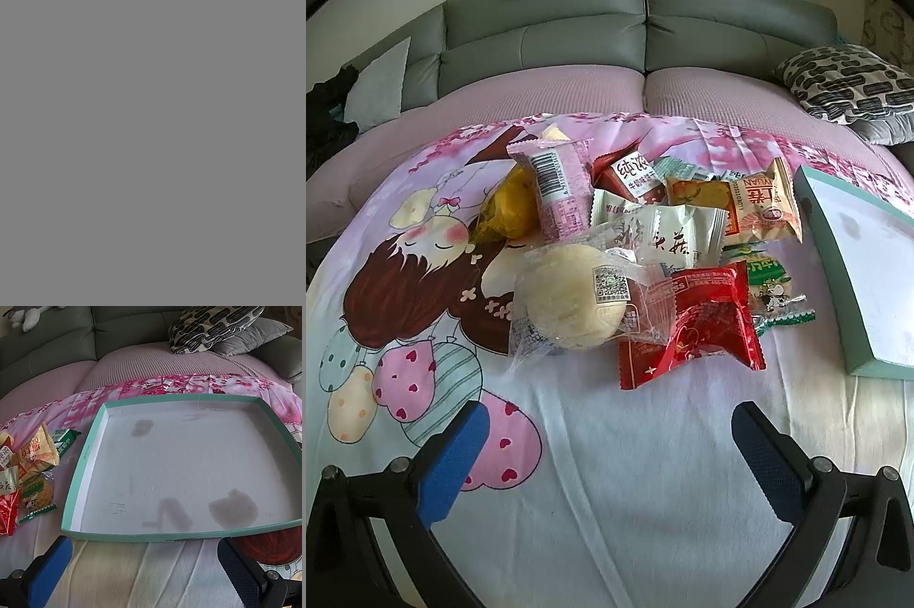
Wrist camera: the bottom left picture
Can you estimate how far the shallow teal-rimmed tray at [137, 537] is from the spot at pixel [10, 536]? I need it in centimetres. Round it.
20 cm
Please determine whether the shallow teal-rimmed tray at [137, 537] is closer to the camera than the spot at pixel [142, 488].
yes
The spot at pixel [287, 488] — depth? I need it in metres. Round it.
0.17 m
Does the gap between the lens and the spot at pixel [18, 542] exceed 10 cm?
yes
